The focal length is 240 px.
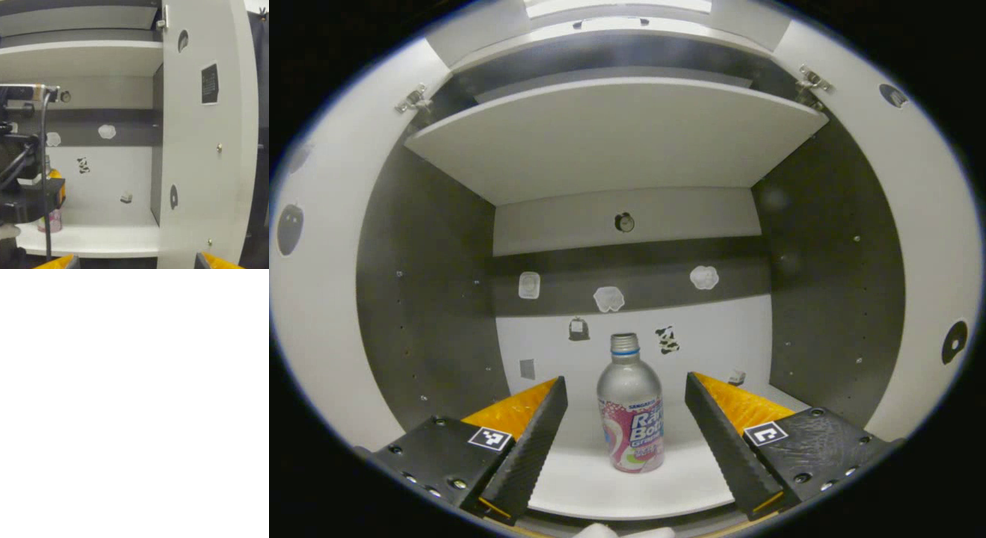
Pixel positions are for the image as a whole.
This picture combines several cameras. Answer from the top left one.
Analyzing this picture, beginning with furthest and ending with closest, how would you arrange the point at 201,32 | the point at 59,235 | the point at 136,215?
the point at 136,215, the point at 59,235, the point at 201,32

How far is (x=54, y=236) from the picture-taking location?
1.517 ft

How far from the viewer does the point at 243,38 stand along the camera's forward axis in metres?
0.163

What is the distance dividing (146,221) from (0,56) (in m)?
0.574

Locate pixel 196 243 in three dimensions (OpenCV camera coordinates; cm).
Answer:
(7.1, 13.7, 23.6)

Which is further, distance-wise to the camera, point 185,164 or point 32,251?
point 32,251

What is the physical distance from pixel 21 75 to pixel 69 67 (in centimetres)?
15.2

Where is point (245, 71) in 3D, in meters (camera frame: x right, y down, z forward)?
(0.083, -0.057, 0.163)

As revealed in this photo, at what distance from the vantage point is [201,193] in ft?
0.773

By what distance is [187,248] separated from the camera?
0.261 meters

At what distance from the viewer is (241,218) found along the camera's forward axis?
163 mm

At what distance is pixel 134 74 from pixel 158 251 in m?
0.517

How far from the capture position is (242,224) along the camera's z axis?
0.535 feet

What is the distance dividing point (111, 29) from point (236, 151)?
0.651 metres

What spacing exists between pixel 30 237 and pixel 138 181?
0.355 metres

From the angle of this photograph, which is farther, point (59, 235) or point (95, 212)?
point (95, 212)

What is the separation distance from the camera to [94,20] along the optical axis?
601mm

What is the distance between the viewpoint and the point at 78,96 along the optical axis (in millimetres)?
671

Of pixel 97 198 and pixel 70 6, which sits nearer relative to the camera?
pixel 70 6

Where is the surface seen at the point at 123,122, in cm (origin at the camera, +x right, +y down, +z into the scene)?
(-3.1, -3.8, 68.2)

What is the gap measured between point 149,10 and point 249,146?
523mm

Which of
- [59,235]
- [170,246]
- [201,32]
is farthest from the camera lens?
[59,235]

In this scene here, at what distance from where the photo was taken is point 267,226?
0.967 metres
